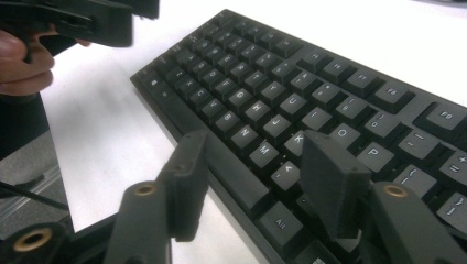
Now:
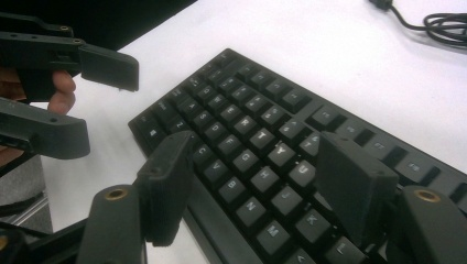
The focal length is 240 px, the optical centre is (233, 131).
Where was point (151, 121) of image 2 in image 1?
[152, 73]
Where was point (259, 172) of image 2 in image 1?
[252, 105]
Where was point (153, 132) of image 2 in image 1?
[154, 82]
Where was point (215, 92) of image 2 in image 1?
[213, 46]
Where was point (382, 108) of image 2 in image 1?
[369, 55]
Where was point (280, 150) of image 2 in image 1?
[272, 86]
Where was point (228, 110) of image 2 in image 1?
[225, 59]
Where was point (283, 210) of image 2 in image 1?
[273, 133]
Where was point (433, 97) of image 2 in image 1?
[415, 43]
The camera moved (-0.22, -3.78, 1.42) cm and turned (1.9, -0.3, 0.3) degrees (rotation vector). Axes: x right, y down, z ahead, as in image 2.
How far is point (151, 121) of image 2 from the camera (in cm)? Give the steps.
Same point in image 1: (152, 73)
Lens distortion: small
With the camera's turn undone = (152, 73) rotated by (-1.9, 0.3, -0.3) degrees = (154, 82)
Disparity in y = 82 - 121 = -39 px
Pixels from centre = 82 - 131 = -49 px
Depth = (focal length × move down - pixels from centre × move ahead) / disparity = (240 × (-3.78) - (-49) × 1.42) / (-39) = (-907.2 - (-69.58)) / (-39) = -837.62 / (-39) = 21.5 cm
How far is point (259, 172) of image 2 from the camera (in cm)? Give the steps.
Same point in image 1: (252, 105)
Lens distortion: small
With the camera's turn undone = (252, 105) rotated by (-1.9, 0.3, -0.3) degrees = (253, 113)
Disparity in y = 113 - 172 = -59 px
Pixels from centre = 113 - 131 = -18 px
Depth = (focal length × move down - pixels from centre × move ahead) / disparity = (240 × (-3.78) - (-18) × 1.42) / (-59) = (-907.2 - (-25.56)) / (-59) = -881.64 / (-59) = 14.9 cm
